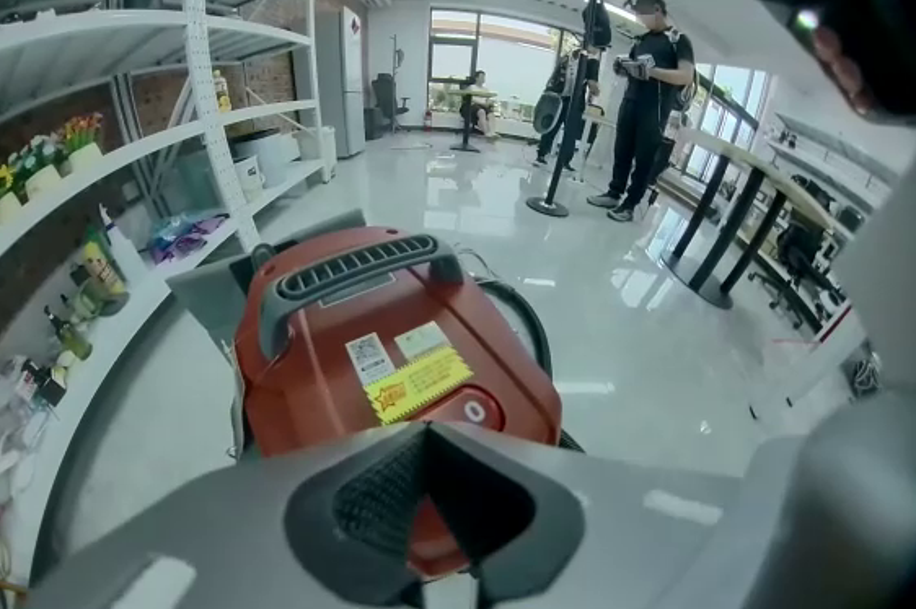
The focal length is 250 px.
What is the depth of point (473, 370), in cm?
13.4
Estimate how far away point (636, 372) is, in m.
0.578
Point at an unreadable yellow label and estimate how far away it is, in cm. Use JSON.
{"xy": [418, 385], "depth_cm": 12.7}
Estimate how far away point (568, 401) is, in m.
0.523
